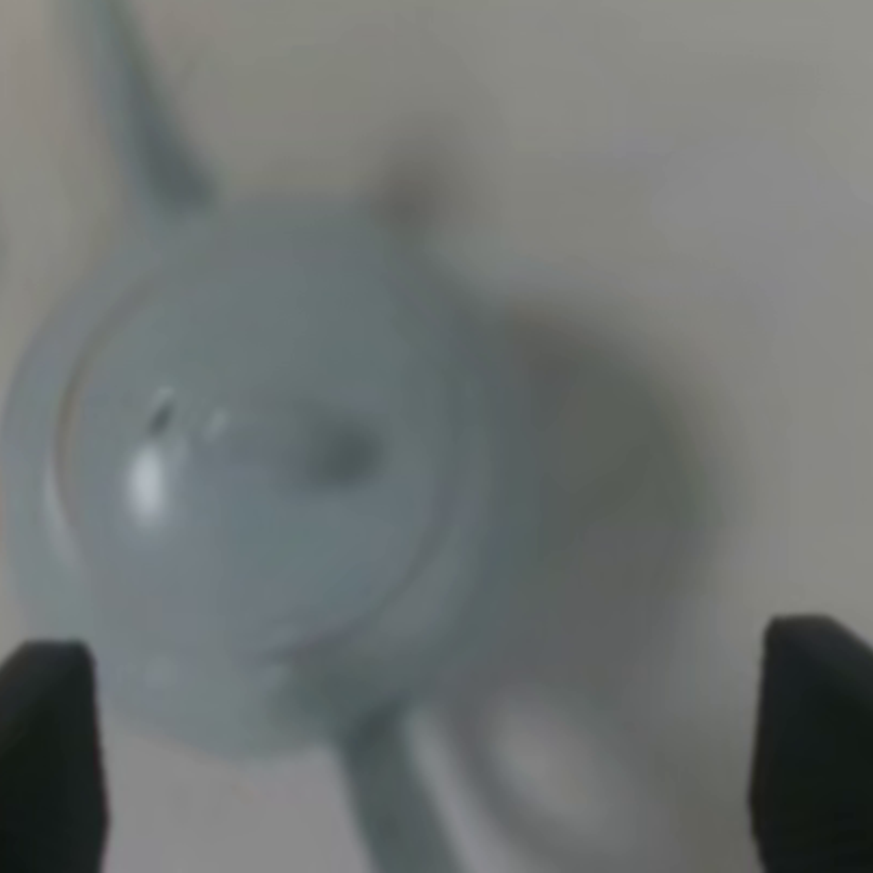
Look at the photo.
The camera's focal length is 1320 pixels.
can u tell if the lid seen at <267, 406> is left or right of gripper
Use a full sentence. To bring the tool in line with the lid seen at <267, 406>, nudge it left.
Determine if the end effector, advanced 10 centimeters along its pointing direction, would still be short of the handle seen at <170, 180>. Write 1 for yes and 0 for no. 1
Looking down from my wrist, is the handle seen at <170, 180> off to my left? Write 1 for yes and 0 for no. 1
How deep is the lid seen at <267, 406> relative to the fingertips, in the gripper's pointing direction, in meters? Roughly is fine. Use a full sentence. The approach-axis offset between the TCP and the lid seen at <267, 406> is 0.11 meters.
